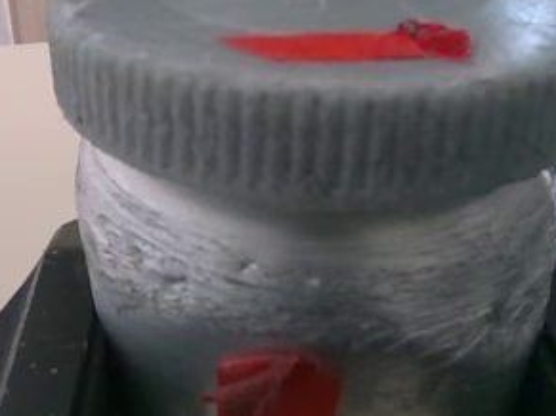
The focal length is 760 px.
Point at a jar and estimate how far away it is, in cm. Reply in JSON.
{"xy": [316, 367], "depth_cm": 5.8}
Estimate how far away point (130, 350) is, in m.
0.066
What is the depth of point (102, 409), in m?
0.066
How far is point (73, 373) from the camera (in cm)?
6.3
